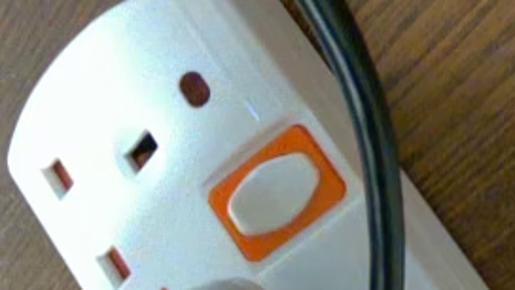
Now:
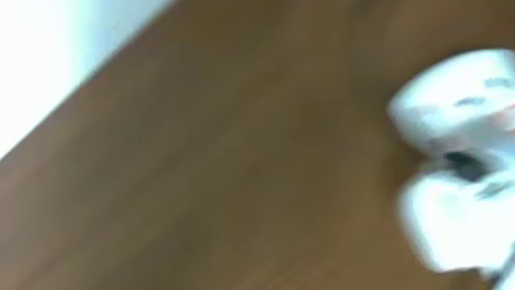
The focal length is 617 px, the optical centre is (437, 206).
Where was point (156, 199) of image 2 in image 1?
out of view
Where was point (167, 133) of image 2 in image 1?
out of view
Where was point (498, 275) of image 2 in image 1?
out of view
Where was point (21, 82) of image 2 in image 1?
out of view
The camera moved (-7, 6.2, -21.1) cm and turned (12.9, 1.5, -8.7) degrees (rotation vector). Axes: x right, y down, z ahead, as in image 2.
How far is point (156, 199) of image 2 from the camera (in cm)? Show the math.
In image 1: out of view, so can't triangulate
Depth by eye ≈ 44.1 cm
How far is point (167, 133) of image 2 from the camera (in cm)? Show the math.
In image 1: out of view, so can't triangulate
Depth by eye ≈ 44.5 cm
